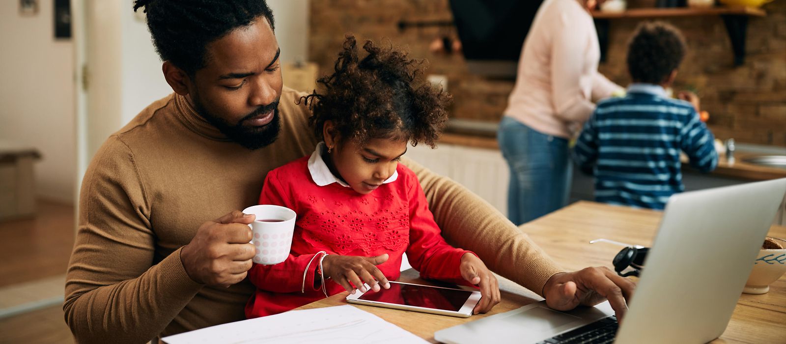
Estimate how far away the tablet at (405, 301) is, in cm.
103.2
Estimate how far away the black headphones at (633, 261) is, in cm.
118.1
